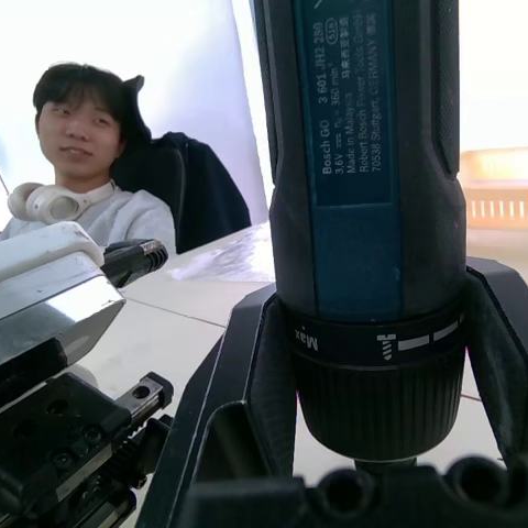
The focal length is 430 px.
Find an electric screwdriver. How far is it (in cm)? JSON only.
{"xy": [360, 74], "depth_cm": 6.4}
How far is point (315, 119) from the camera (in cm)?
6.7
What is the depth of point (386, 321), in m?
0.074
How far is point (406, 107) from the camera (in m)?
0.065
